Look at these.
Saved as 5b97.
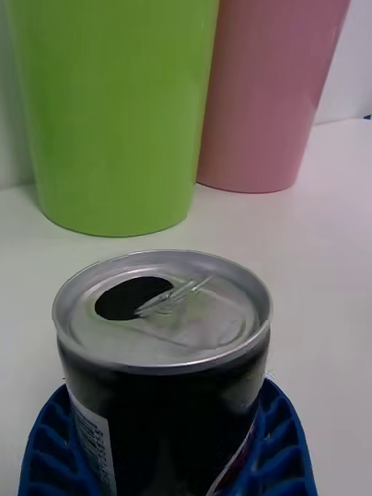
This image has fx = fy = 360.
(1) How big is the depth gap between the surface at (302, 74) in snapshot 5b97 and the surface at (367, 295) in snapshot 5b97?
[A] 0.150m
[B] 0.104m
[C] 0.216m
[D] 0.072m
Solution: D
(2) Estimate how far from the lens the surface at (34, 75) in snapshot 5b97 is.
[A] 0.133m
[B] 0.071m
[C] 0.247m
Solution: C
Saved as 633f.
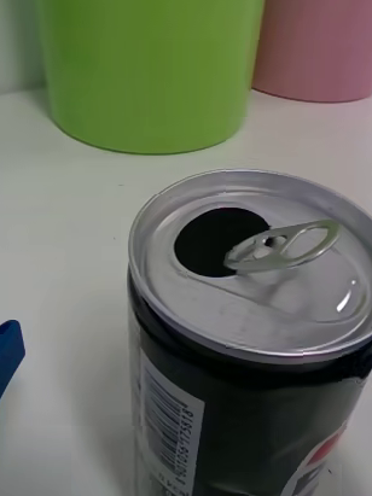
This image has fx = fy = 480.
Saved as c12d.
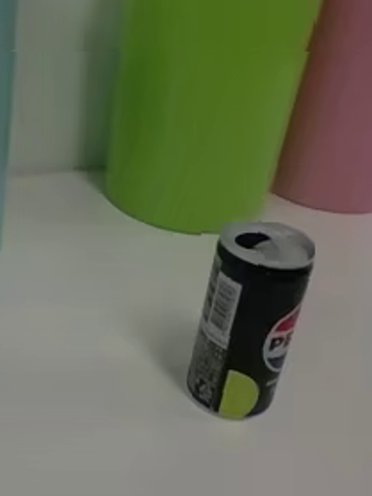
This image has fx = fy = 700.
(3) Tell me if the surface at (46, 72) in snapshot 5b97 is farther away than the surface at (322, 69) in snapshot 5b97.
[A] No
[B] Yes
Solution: A
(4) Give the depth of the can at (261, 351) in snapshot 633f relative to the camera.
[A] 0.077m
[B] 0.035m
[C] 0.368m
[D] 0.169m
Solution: A
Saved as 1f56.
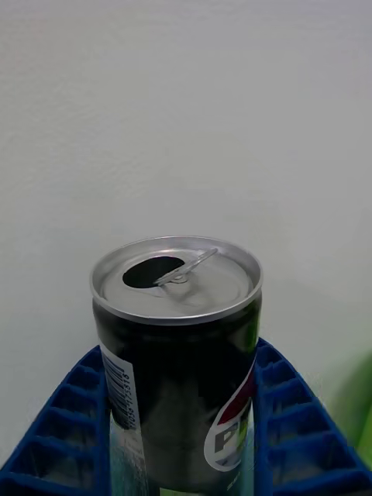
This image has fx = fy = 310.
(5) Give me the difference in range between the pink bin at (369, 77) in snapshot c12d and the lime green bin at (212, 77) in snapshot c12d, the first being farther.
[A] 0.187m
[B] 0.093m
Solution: B
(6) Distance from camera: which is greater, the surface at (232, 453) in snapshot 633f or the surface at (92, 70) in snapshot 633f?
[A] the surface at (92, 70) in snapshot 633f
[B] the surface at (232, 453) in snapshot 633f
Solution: A
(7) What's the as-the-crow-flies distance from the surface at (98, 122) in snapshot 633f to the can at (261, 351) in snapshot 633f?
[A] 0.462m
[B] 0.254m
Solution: B
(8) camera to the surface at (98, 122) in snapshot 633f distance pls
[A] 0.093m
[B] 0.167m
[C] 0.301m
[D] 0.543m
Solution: C
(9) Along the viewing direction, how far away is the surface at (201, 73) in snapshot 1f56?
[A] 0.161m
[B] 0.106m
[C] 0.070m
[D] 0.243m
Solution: A
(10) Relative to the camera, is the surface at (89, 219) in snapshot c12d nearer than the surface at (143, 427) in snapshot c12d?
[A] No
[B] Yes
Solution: A
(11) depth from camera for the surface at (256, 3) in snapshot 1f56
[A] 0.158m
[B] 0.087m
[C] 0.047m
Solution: A
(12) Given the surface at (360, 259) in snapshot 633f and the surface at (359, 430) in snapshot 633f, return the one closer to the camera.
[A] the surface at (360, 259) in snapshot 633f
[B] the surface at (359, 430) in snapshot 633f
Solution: A
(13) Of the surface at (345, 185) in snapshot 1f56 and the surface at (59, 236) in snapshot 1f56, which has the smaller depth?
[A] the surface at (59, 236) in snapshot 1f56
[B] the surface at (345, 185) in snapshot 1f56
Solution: A
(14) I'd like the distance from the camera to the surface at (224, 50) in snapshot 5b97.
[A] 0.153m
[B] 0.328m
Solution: B
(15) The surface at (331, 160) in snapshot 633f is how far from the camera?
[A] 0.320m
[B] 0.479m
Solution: A
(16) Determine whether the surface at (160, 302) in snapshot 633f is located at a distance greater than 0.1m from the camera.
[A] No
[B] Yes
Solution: A
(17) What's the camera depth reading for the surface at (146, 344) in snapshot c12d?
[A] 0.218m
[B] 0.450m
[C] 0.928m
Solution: B
